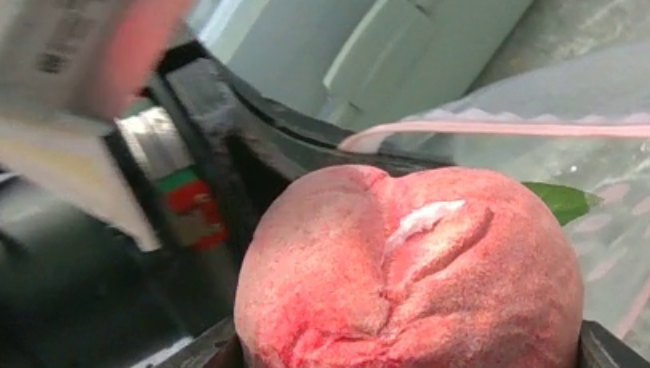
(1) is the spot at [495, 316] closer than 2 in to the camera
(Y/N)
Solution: N
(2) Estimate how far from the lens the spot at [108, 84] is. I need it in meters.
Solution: 0.121 m
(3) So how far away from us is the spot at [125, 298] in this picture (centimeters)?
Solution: 17.1 cm
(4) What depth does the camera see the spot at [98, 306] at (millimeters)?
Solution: 171 mm
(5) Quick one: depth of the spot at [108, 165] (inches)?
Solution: 5.2 in
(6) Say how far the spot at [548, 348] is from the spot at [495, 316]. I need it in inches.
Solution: 0.5 in
